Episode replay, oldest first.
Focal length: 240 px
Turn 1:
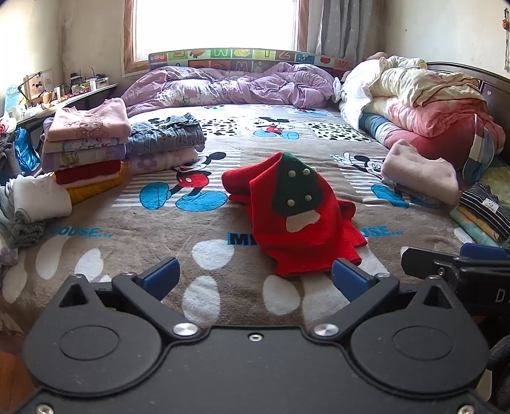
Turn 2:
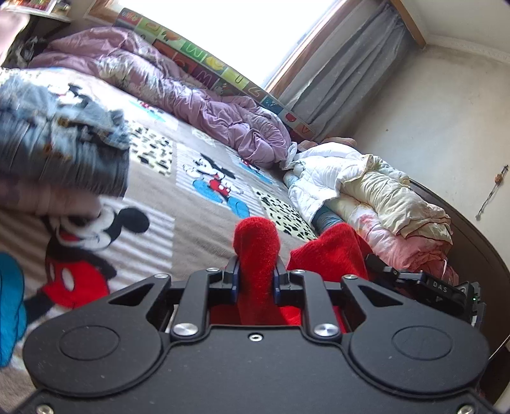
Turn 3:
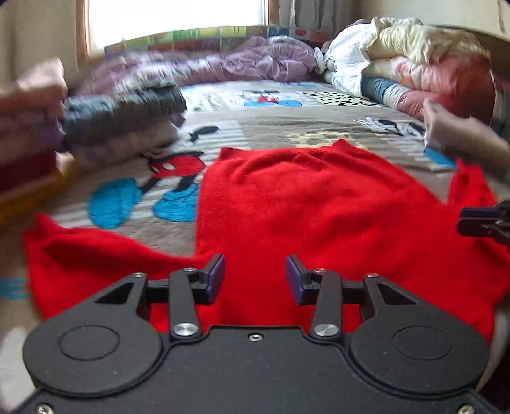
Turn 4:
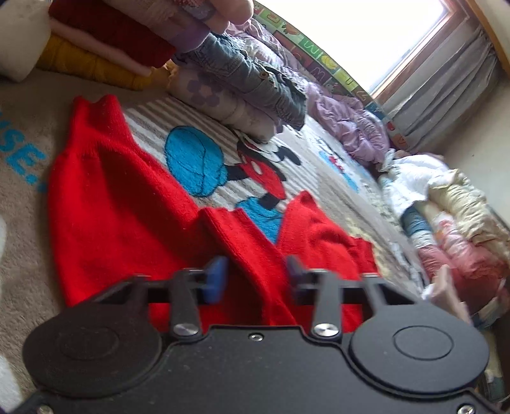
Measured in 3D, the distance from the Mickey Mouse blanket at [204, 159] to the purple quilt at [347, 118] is 1.41 meters.
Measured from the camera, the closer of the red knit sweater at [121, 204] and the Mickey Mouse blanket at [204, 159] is the red knit sweater.
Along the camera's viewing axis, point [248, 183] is 0.28 meters out.
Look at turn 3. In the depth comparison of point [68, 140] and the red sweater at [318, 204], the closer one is the red sweater at [318, 204].
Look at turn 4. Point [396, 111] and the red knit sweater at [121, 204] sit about 1.92 meters from each other.
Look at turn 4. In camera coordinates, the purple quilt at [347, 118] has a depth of 1.39 meters.
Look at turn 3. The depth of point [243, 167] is 0.30 meters.
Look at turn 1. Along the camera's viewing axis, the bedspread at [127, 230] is 0.41 meters out.
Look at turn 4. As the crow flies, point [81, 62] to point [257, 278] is 0.30 meters.
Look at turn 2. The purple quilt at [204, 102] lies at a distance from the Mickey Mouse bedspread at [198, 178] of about 0.73 meters.
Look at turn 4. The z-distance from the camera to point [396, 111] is 1.49 meters.
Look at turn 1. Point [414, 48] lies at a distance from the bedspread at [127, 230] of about 2.03 meters.
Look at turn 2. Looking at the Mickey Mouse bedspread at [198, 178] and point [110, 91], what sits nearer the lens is the Mickey Mouse bedspread at [198, 178].
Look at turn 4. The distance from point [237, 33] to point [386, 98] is 1.18 meters.
